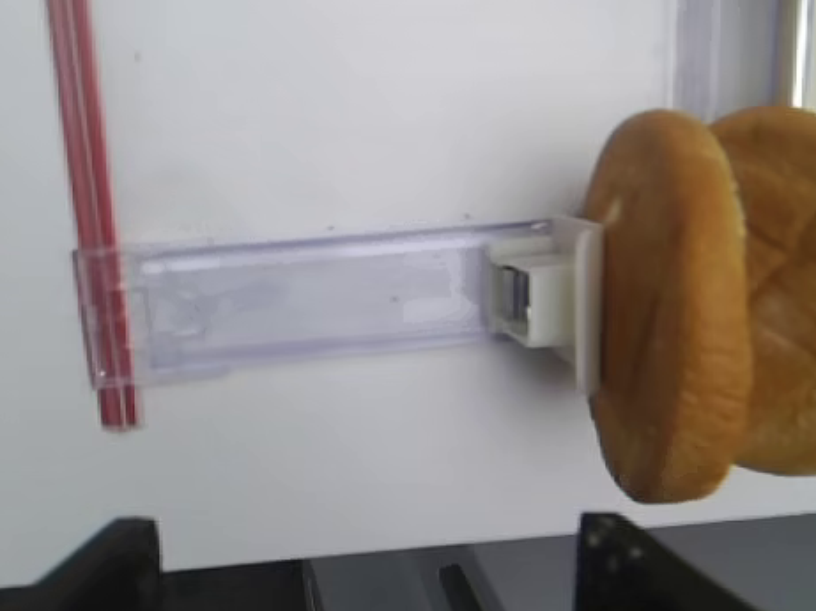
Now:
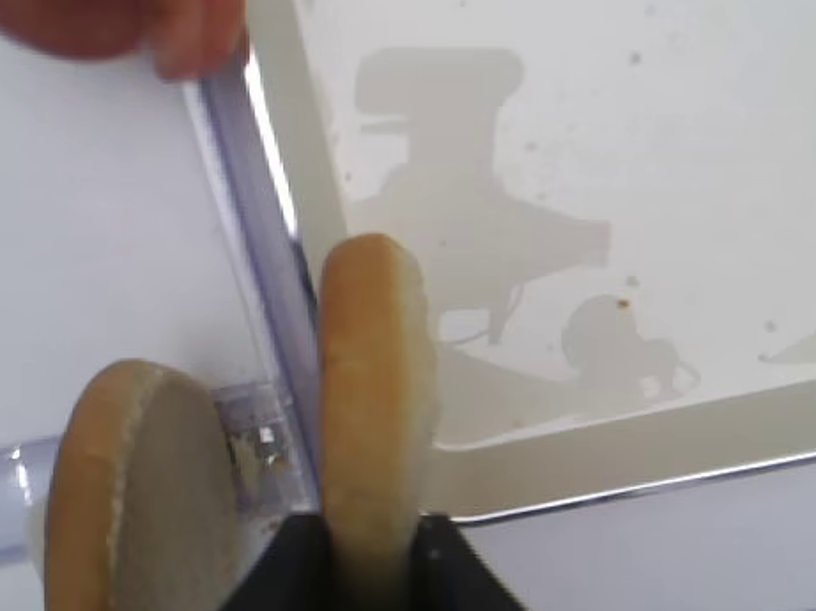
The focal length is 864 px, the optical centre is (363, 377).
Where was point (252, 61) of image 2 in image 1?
out of view
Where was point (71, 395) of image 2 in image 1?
[476, 185]
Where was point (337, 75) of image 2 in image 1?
out of view
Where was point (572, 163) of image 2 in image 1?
out of view
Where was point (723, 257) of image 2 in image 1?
out of view
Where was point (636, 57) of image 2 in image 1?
out of view
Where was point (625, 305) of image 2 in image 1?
out of view
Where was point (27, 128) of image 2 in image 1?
out of view
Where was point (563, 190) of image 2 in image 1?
out of view
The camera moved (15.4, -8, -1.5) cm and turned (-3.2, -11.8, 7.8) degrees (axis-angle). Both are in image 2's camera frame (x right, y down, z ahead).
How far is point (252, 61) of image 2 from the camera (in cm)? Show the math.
In image 1: out of view, so can't triangulate
Depth ~ 18.8 cm
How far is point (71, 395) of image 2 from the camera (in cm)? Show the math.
In image 1: (476, 185)
Lens distortion: small
With the camera's turn undone = (476, 185) rotated by (3.2, 11.8, -7.8) degrees = (634, 96)
Disparity in x = 634 - 71 = 563 px
Pixels from centre = 634 - 363 = 271 px
Depth = (focal length * move right - pixels from centre * move ahead) / disparity = (864 * 15.4 - 271 * (-1.5)) / 563 = (13305.6 - (-406.5)) / 563 = 13712.1 / 563 = 24.4 cm
